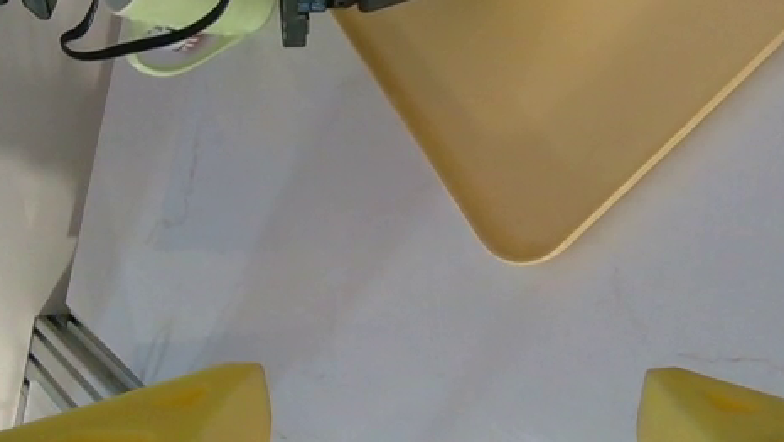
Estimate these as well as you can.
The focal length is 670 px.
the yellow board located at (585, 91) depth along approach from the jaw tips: 234 millimetres
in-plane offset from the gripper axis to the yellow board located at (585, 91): right by 65 millimetres, down by 44 millimetres
